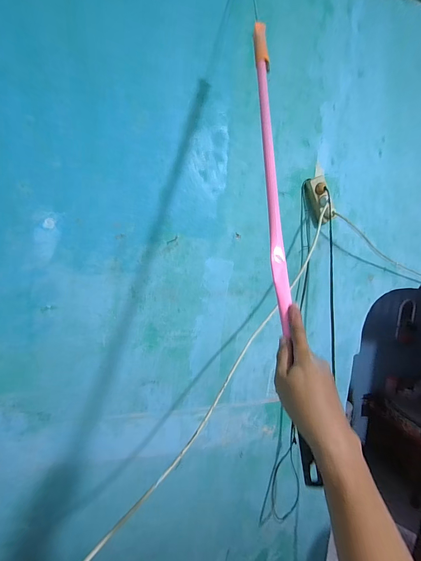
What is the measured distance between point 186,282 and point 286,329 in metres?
0.533

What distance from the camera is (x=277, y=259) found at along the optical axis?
0.439 meters

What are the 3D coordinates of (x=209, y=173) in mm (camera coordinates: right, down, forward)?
(-2, -348, 869)

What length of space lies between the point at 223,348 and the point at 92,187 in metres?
0.667

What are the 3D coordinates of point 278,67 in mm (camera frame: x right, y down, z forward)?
(224, -698, 876)

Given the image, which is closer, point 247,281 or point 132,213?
point 132,213

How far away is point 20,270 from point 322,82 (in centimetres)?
115.9

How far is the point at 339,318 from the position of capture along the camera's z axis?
3.552 feet

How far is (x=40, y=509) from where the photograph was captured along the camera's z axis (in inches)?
32.92

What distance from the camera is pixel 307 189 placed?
941mm

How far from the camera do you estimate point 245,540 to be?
1.100 meters

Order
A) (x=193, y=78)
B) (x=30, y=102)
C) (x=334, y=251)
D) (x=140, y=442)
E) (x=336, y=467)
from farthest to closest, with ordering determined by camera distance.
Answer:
(x=334, y=251)
(x=140, y=442)
(x=193, y=78)
(x=30, y=102)
(x=336, y=467)

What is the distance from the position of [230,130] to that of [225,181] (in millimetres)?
165

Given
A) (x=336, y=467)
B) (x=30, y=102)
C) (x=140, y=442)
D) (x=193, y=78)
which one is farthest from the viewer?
(x=140, y=442)

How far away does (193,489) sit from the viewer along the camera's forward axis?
0.997 metres

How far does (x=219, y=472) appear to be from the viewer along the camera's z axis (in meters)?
1.031

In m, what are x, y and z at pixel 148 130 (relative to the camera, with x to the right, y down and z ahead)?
(-0.183, -0.445, 0.795)

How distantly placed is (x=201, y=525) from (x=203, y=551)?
0.404 feet

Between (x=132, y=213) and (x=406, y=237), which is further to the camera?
(x=406, y=237)

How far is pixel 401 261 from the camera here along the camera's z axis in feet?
3.601

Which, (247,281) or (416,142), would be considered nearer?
(247,281)

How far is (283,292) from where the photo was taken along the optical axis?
0.406 meters

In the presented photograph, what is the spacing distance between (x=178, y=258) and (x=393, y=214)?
87.9 centimetres
